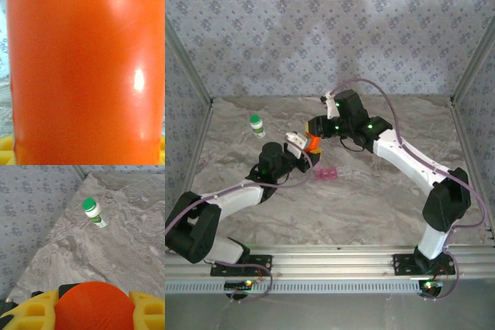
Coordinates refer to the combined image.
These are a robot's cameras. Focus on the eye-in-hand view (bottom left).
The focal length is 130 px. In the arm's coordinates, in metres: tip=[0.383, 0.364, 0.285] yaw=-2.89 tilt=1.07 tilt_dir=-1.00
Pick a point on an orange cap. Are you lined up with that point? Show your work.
Orange cap: pixel (95, 299)
Spot straight below the gripper: (93, 298)
Gap right in the image ~ 0.010 m
Gap up in the image ~ -0.005 m
Image right, in the arm's axes = (cos(yaw), sin(yaw)) = (cos(-2.89), sin(-2.89)) = (-0.969, -0.249)
Image up, in the arm's axes = (-sin(yaw), cos(yaw)) = (0.249, -0.969)
Move = gap right * image right + gap up * image up = 0.010 * (-0.969, -0.249) + (-0.005) * (0.249, -0.969) = (-0.011, 0.002) m
Target = tip + move = (0.383, 0.364) + (-0.011, 0.002) = (0.372, 0.366) m
Length of the move = sqrt((-0.011)**2 + 0.002**2) = 0.011 m
Lined up (within 0.02 m)? 0.011 < 0.02, so yes
